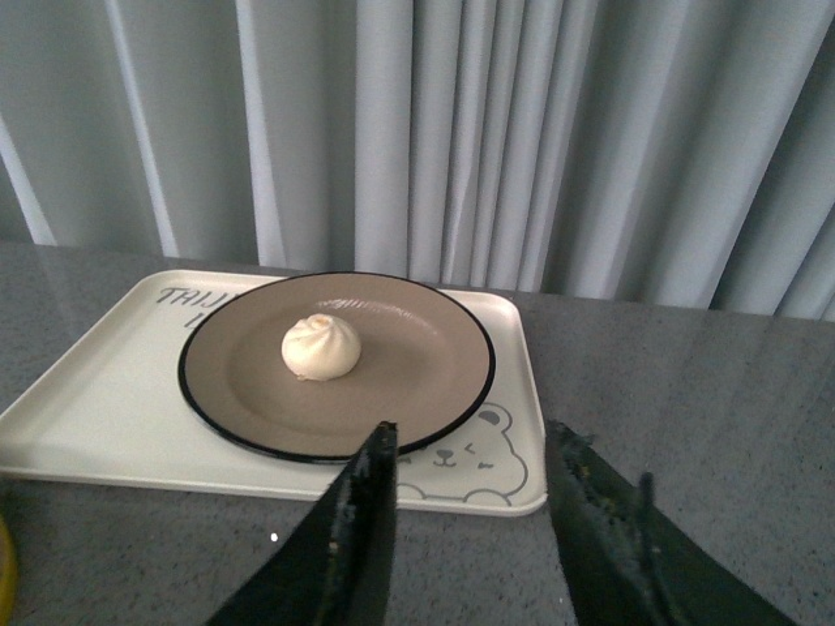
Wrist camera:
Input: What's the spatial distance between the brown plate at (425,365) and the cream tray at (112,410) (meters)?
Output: 0.242 metres
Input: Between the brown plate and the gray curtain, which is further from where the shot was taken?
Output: the gray curtain
